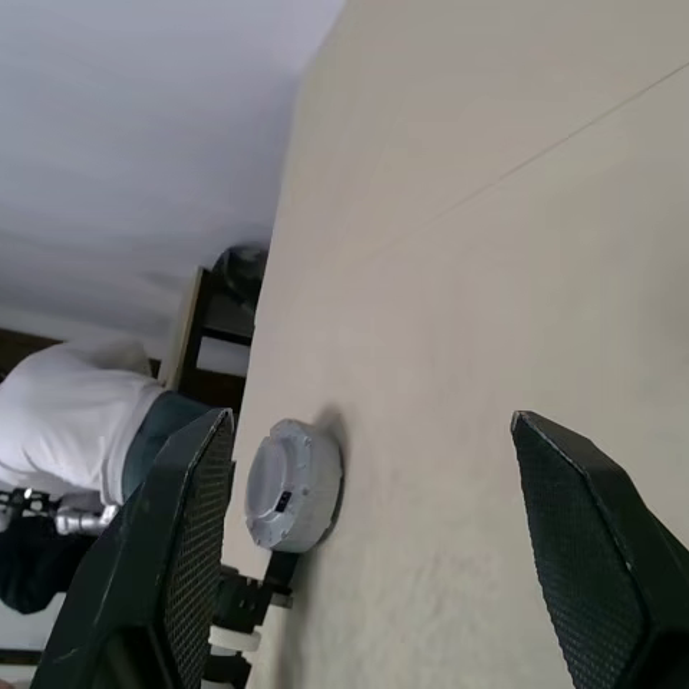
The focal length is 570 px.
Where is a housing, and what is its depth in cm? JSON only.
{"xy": [289, 487], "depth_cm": 36.7}
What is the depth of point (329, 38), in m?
0.68
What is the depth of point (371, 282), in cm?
40.5
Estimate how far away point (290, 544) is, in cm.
37.1
